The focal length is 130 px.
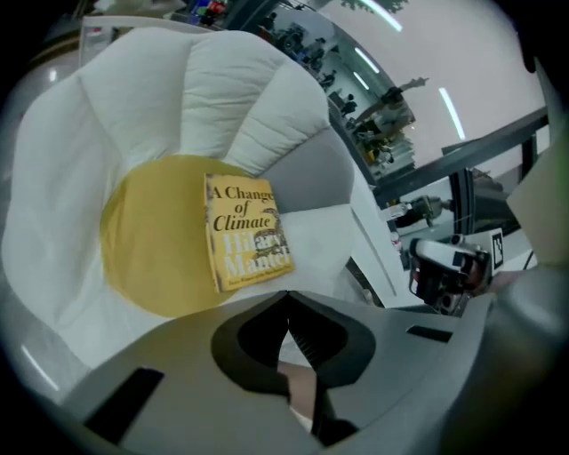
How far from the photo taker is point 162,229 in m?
0.192

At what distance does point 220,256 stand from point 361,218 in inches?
27.87

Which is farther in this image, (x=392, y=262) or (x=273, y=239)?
(x=392, y=262)

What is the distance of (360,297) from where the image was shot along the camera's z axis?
105.8cm

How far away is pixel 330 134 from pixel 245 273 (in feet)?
1.460

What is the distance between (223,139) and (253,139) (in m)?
0.080

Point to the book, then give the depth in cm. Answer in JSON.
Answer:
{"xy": [244, 233], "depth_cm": 24.7}

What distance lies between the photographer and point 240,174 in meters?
0.346

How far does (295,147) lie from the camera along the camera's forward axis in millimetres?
355

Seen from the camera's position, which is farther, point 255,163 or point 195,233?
point 255,163

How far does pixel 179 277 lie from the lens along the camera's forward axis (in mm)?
187

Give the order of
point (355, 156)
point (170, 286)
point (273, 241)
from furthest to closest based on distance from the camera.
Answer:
point (355, 156) > point (273, 241) > point (170, 286)

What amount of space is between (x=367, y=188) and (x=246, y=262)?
0.811 meters

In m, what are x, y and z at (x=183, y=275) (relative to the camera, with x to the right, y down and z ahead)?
(-0.175, 0.083, 0.192)

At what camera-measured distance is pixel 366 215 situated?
65.8 centimetres

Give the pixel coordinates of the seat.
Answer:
[150, 240]

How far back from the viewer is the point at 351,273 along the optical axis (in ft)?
3.340

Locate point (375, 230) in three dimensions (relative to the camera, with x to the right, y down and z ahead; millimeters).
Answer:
(544, 20, 708)

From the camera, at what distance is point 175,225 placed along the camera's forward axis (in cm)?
20.8
